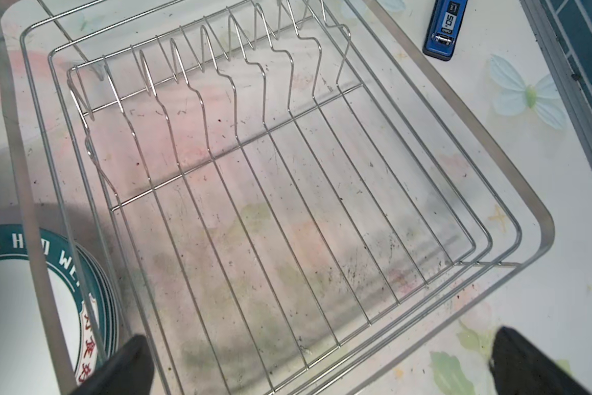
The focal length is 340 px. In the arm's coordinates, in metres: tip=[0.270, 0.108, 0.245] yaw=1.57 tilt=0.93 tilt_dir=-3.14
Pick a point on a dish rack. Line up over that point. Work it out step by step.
Dish rack: at (270, 202)
Spot straight below the gripper: (314, 339)
Gap right in the image ≈ -0.046 m
Gap up in the image ≈ 0.117 m
Image right, in the arm's axes = (cos(yaw), sin(yaw)) = (cos(1.57), sin(1.57)) = (0.001, 1.000)
Image up, in the arm's axes = (-sin(yaw), cos(yaw)) = (-1.000, 0.001)
Move = gap right × image right + gap up × image up = -0.046 × (0.001, 1.000) + 0.117 × (-1.000, 0.001) = (-0.117, -0.046) m
New position = tip + move = (0.270, 0.108) + (-0.117, -0.046) = (0.153, 0.062) m
Distance to move = √((-0.117)² + (-0.046)²) = 0.126 m
Lined up already (within 0.02 m)? 0.126 ≥ 0.02, so no
